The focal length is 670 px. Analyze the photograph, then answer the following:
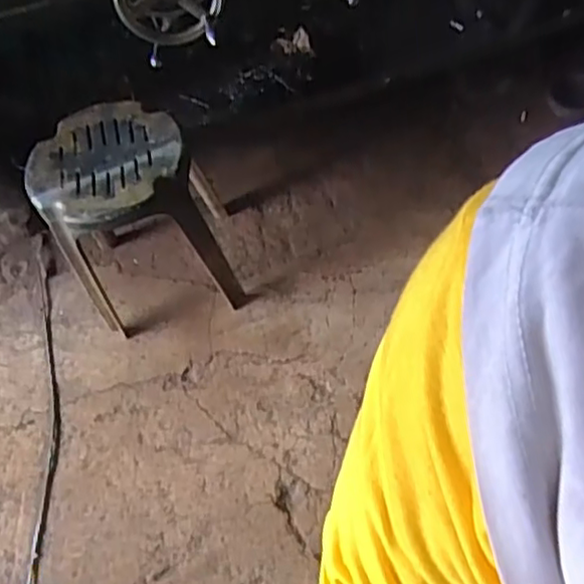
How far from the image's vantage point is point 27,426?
1560 millimetres

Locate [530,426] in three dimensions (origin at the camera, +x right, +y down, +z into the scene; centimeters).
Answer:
(6.7, 3.8, 18.3)

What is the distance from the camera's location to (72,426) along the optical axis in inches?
61.42

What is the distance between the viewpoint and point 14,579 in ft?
4.570

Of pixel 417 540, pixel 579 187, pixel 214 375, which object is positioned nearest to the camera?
pixel 579 187

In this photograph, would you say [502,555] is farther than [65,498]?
No

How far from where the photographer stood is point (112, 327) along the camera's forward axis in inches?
63.94

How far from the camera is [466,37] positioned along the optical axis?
1.684 meters

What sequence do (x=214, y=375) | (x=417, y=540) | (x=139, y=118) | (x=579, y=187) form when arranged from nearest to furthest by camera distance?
1. (x=579, y=187)
2. (x=417, y=540)
3. (x=139, y=118)
4. (x=214, y=375)

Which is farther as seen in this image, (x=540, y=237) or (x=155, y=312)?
(x=155, y=312)

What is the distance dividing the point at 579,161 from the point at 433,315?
66 millimetres

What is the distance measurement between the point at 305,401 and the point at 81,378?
1.731ft

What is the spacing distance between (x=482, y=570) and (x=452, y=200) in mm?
1513

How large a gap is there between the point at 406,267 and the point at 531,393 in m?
1.444

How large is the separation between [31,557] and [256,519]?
0.457m

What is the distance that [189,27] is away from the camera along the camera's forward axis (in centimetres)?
127.8

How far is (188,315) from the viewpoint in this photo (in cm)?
167.2

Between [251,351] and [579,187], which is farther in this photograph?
[251,351]

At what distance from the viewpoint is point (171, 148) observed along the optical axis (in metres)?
1.374

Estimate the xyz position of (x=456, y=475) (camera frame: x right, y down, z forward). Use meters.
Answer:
(0.055, 0.061, 0.218)

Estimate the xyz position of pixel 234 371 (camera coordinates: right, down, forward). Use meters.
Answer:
(-0.129, 0.184, 1.574)

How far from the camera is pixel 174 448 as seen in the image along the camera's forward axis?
149.8 cm

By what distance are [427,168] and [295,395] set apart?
2.147ft
